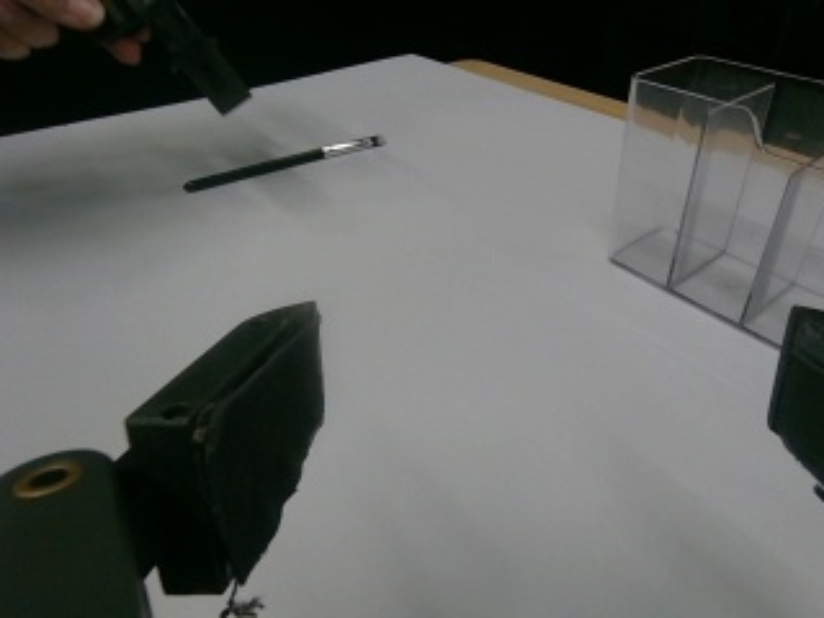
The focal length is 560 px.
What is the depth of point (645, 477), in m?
0.205
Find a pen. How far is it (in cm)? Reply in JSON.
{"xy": [348, 148], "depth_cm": 44.6}
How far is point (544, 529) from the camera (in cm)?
18.8
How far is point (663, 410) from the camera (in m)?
0.230
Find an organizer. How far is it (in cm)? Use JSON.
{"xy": [789, 171], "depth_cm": 22.1}
